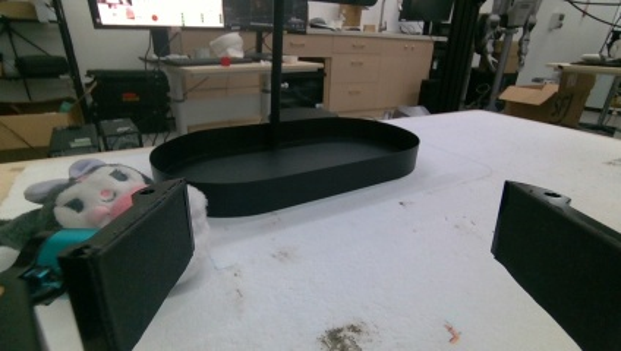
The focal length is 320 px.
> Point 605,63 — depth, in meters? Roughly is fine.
1.66 meters.
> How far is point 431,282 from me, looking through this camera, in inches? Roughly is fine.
8 inches.
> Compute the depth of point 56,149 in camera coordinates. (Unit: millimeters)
1202 millimeters.
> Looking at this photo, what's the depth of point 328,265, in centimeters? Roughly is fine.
21 centimeters.
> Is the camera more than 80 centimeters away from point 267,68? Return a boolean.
True
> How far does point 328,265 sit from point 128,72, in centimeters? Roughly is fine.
276 centimeters.
